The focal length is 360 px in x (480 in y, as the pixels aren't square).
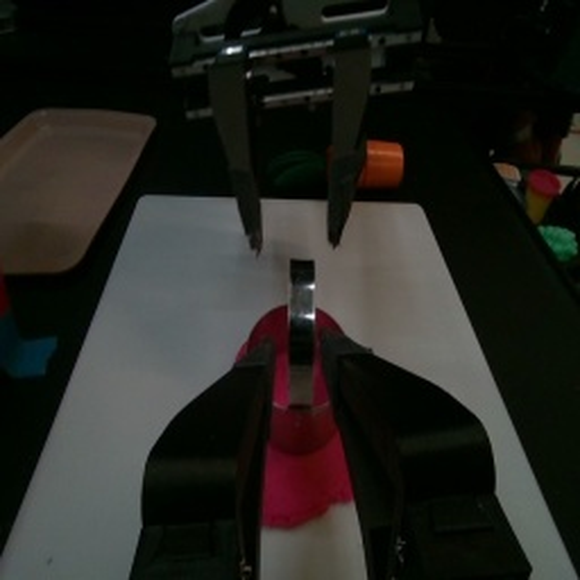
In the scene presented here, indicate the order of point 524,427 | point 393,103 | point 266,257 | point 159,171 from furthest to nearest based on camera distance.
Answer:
point 393,103 → point 159,171 → point 266,257 → point 524,427

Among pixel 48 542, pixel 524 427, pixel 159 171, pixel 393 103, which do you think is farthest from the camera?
pixel 393 103

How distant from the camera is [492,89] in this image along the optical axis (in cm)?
45.0

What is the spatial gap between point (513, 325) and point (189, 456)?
26.4cm

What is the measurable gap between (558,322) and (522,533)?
0.14 metres

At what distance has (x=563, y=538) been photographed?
177 millimetres

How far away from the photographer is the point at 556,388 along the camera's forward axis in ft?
0.76

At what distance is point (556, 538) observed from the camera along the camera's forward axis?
0.578 ft

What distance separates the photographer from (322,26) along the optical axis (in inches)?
7.21

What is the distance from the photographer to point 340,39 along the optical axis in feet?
0.59

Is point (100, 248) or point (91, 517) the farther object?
point (100, 248)

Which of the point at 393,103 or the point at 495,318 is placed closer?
the point at 495,318

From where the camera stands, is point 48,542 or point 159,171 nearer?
point 48,542

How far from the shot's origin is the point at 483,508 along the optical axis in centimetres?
7.1

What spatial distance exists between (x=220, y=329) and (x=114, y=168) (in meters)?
0.21

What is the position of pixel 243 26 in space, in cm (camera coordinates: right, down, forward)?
(-2.7, -11.2, 19.5)

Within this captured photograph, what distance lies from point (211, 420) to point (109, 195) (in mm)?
301

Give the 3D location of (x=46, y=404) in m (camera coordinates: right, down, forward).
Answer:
(-0.144, 0.048, 0.205)

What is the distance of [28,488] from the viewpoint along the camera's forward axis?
0.18 m

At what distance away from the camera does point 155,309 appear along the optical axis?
0.25m

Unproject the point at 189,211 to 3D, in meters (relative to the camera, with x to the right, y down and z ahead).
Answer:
(-0.092, -0.056, 0.316)

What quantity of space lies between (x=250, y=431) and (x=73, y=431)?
162 mm

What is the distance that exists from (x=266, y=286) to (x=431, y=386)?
0.605 ft
